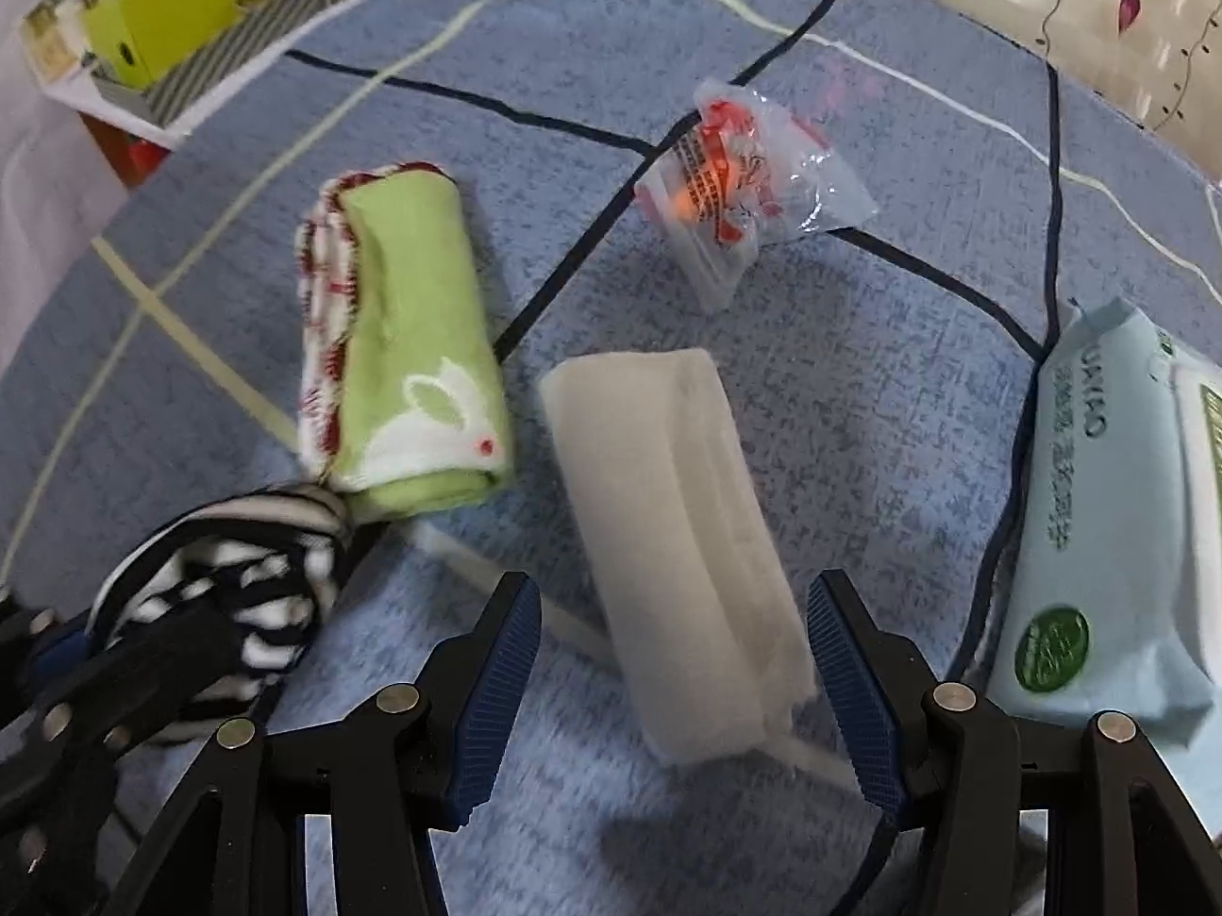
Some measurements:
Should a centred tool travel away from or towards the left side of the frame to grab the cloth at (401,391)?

Towards

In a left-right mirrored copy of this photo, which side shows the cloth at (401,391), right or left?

Right

